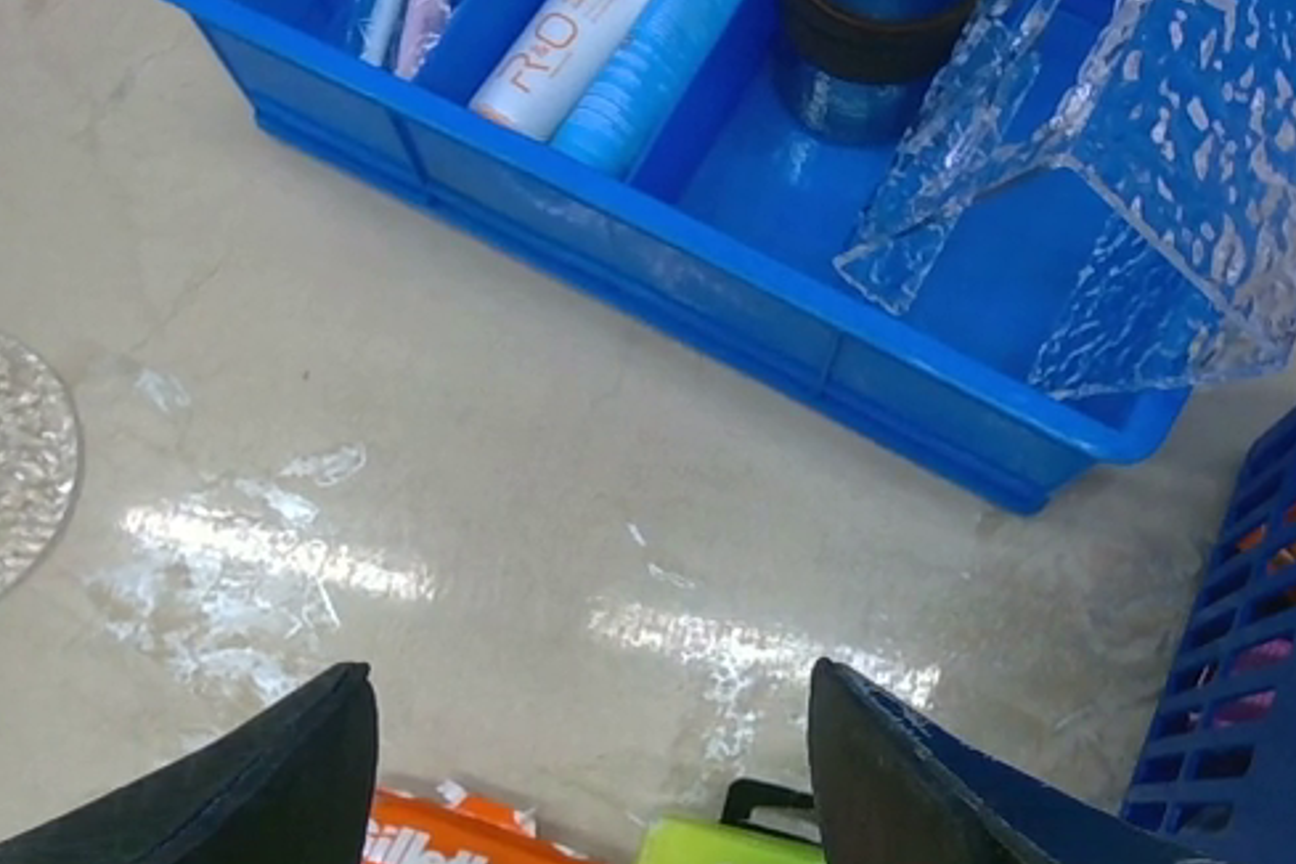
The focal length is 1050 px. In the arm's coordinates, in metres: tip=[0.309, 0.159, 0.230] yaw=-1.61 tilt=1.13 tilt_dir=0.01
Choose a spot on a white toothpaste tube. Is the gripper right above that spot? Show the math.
White toothpaste tube: pixel (581, 25)
Where the gripper would land: (659, 765)
Gap right in the picture ≈ -0.022 m
Gap up in the picture ≈ 0.260 m
Picture right, in the arm's axes = (cos(yaw), sin(yaw)) = (cos(-1.61), sin(-1.61)) = (-0.039, -0.999)
Picture up, in the arm's axes = (-sin(yaw), cos(yaw)) = (0.999, -0.039)
Move = gap right × picture right + gap up × picture up = -0.022 × (-0.039, -0.999) + 0.260 × (0.999, -0.039) = (0.261, 0.012) m
Goal = tip + move = (0.309, 0.159) + (0.261, 0.012) = (0.570, 0.171) m
Length of the move = √(0.261² + 0.012²) = 0.261 m
Lined up (within 0.02 m)? 0.261 ≥ 0.02, so no
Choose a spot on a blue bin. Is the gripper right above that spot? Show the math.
Blue bin: pixel (716, 239)
Where the gripper would land: (659, 765)
Gap right in the picture ≈ 0.022 m
Gap up in the picture ≈ 0.142 m
Picture right, in the arm's axes = (cos(yaw), sin(yaw)) = (cos(-1.61), sin(-1.61)) = (-0.039, -0.999)
Picture up, in the arm's axes = (-sin(yaw), cos(yaw)) = (0.999, -0.039)
Move = gap right × picture right + gap up × picture up = 0.022 × (-0.039, -0.999) + 0.142 × (0.999, -0.039) = (0.141, -0.028) m
Goal = tip + move = (0.309, 0.159) + (0.141, -0.028) = (0.450, 0.131) m
Length of the move = √(0.141² + (-0.028)²) = 0.144 m
Lined up (within 0.02 m)? 0.144 ≥ 0.02, so no
